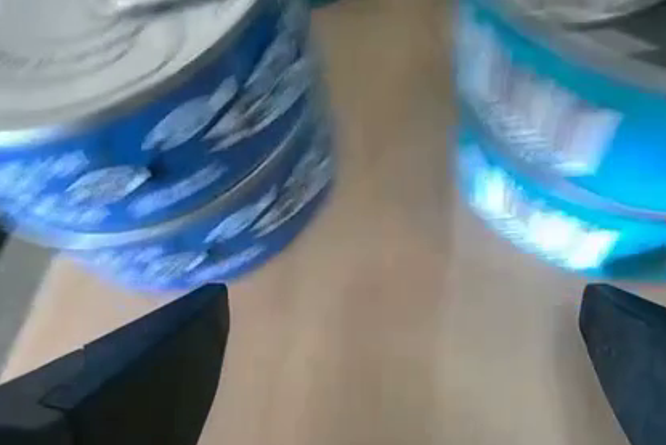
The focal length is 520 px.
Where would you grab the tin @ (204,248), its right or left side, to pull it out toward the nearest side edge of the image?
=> left
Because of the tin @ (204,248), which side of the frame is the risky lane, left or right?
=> left
